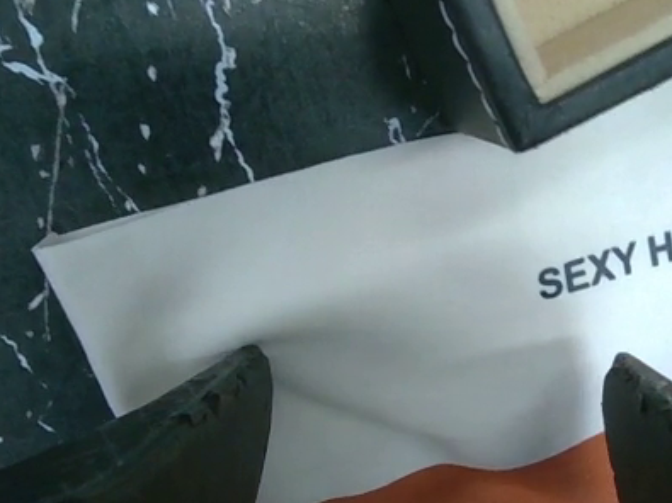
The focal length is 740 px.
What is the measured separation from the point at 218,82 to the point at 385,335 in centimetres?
6.0

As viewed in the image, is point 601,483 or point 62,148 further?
point 601,483

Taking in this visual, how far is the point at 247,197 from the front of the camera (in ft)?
0.48

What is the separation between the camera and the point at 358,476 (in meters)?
0.16

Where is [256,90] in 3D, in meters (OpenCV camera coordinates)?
(-0.014, -0.030, 0.142)

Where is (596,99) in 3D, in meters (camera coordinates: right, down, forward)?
(0.035, -0.021, 0.097)

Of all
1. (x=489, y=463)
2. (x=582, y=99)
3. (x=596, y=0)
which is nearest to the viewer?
(x=582, y=99)

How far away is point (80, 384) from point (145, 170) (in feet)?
0.15

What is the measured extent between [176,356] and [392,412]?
46mm

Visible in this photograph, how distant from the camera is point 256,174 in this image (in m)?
0.15

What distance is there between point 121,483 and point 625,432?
0.09m

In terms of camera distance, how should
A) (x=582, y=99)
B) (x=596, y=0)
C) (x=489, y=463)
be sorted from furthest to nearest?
(x=489, y=463)
(x=596, y=0)
(x=582, y=99)

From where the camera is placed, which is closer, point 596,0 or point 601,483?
point 596,0

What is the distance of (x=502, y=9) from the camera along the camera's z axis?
0.308 feet

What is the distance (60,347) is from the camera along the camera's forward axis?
0.15 meters

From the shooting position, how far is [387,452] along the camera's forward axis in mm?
160

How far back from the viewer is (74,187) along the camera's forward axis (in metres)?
0.14

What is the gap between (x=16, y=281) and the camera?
14.8 cm

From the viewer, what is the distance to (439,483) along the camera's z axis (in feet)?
0.53

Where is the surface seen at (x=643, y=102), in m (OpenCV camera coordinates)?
(0.063, -0.031, 0.145)

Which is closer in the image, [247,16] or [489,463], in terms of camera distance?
[247,16]

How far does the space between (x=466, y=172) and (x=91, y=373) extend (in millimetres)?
85
